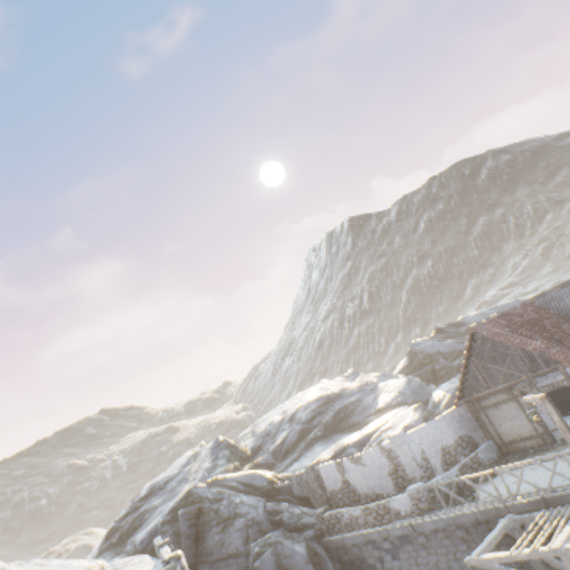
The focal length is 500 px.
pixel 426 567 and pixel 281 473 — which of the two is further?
pixel 281 473

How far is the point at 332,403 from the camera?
1672 inches

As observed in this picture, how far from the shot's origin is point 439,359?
1824 inches

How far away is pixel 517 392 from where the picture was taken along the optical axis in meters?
26.9

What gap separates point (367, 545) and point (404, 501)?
3403 millimetres

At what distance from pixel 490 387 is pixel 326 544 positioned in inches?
445

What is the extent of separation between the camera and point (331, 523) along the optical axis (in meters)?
28.2

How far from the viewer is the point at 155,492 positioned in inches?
1475

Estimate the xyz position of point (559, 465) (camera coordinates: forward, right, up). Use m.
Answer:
(23.33, 10.56, -6.87)

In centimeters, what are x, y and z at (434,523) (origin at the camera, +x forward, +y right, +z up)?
(2378, 582, -958)

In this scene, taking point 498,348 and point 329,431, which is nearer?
point 498,348

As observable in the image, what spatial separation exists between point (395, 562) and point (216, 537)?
30.3 ft

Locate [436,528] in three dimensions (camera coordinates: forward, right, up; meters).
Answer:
(24.02, 5.93, -9.85)

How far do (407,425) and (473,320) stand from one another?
20131 millimetres

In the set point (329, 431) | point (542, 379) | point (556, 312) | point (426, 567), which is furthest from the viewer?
point (329, 431)

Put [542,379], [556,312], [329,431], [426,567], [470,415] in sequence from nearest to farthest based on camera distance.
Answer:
[426,567], [542,379], [470,415], [556,312], [329,431]

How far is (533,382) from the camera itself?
2609cm

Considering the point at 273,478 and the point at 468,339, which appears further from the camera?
the point at 273,478

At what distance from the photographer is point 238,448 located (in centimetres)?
4016

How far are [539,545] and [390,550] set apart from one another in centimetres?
950

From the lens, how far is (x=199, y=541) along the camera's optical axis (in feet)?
96.6

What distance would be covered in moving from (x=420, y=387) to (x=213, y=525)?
19671mm

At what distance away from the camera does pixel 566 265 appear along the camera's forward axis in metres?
85.1
